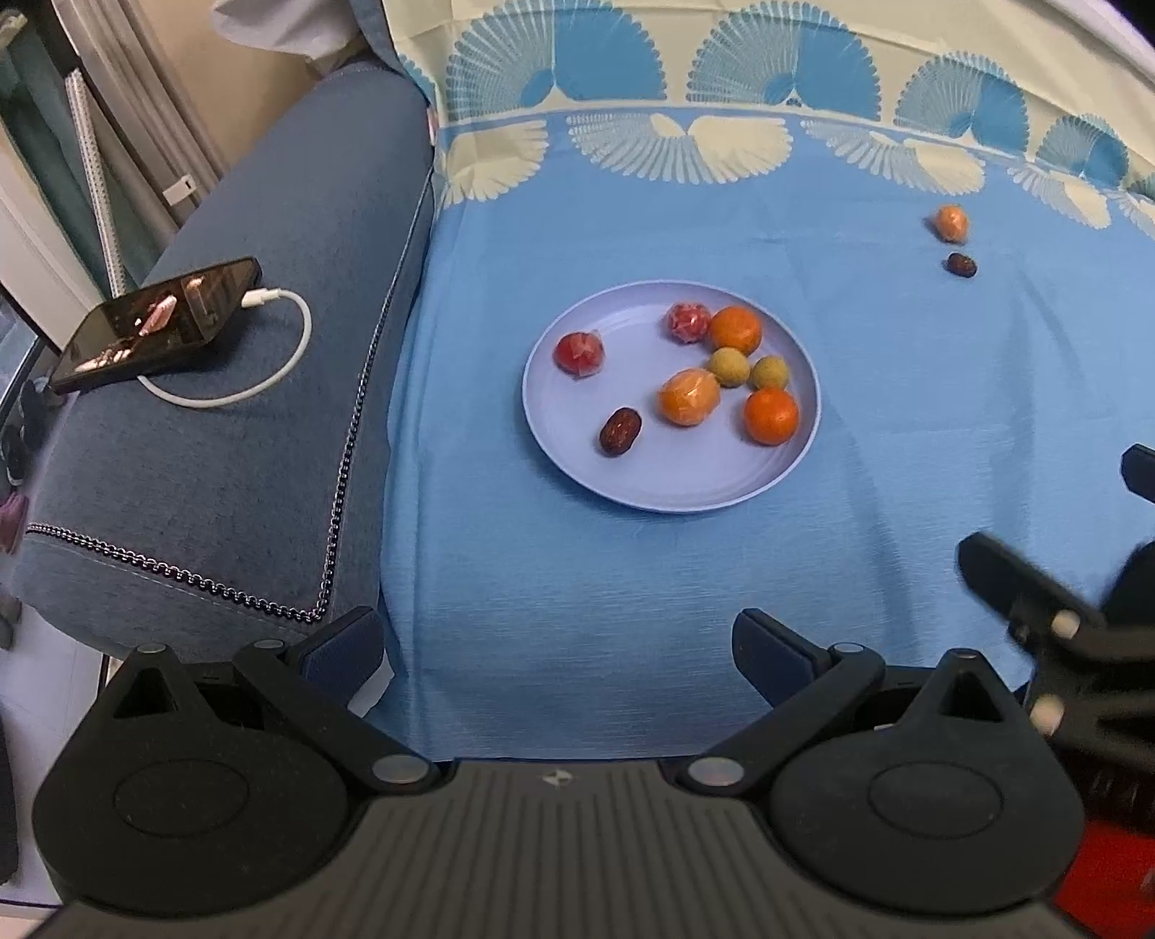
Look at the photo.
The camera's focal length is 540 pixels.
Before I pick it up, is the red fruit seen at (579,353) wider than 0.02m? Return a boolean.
True
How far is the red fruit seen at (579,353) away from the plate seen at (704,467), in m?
In the real scene, the red fruit seen at (579,353) and the plate seen at (704,467) are separated by 0.114m, point to point.
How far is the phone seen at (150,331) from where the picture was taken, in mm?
From where the picture was taken, the phone seen at (150,331) is about 231mm away.
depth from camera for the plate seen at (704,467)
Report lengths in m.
Along the camera's viewing axis, the plate seen at (704,467) is 0.330m out.
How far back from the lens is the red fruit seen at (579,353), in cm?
Seen from the camera, the red fruit seen at (579,353) lies at a depth of 36.0cm.
